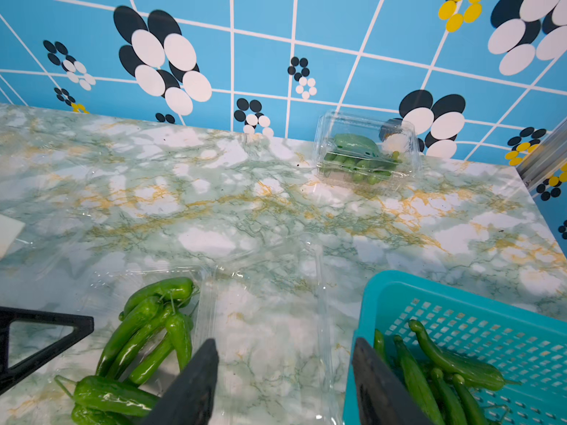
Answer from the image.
Operator: Reading the photo right to left like a line of Arabic text, do you come to the peppers located at <141, 332> after or before the photo's centre?
1. before 2. after
Robot: 2
Operator: Which gripper side, right or left, should face away from the peppers located at <141, 332> for a sideways push, as the camera sees it?
1. right 2. left
Robot: 1
